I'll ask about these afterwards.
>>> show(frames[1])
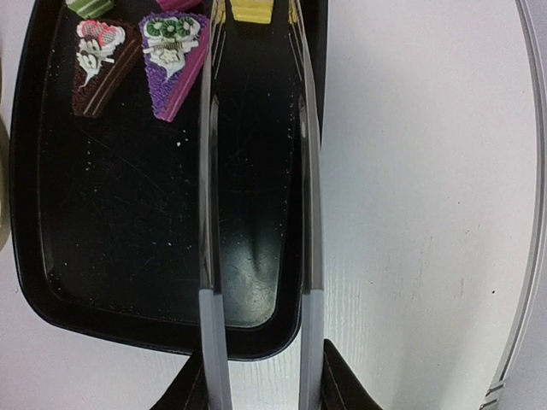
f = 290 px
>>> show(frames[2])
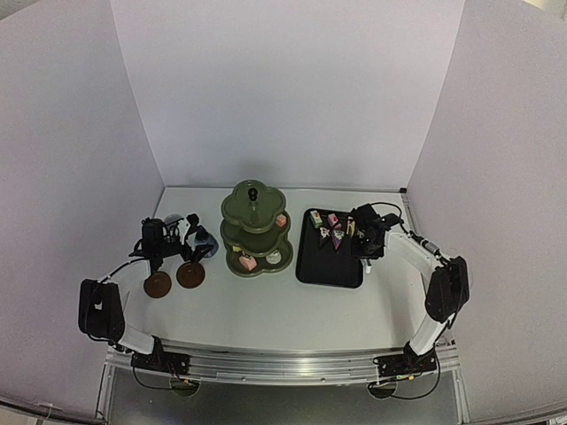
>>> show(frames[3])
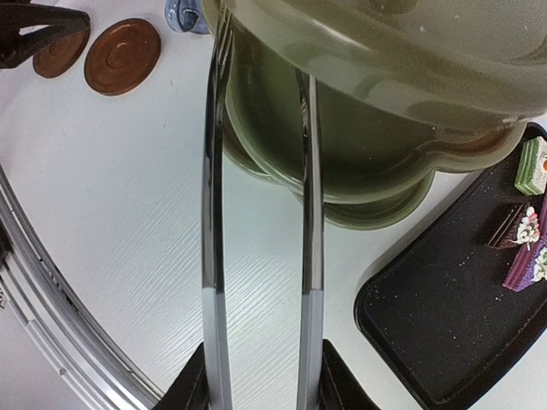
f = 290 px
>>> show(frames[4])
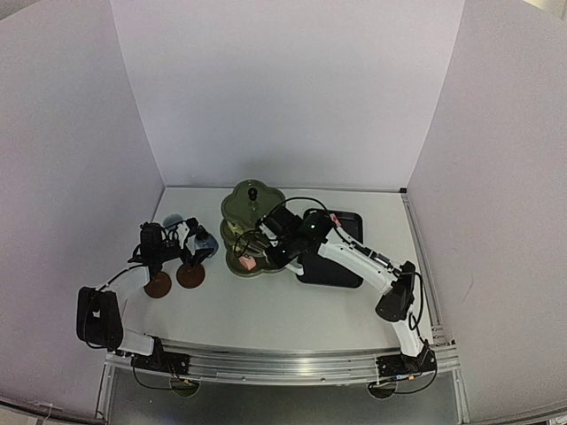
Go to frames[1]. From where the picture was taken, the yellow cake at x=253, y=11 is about 168 mm away.
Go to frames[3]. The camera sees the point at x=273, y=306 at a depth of 292 mm.
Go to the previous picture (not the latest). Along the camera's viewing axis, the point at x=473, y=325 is 273 mm out.
